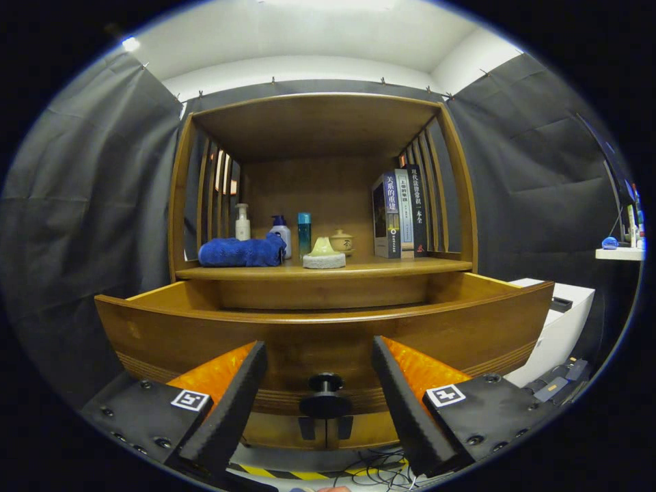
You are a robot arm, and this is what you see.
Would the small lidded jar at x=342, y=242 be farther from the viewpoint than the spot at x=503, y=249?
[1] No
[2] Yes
1
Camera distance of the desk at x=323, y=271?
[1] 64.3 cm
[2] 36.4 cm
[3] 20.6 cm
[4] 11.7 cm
2
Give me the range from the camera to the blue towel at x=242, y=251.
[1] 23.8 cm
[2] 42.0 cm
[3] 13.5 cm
2
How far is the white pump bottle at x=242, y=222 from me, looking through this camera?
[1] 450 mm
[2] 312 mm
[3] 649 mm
3
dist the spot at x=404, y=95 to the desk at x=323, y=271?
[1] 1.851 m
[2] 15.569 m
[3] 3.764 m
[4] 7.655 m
1
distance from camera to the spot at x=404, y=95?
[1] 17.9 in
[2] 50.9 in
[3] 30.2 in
2
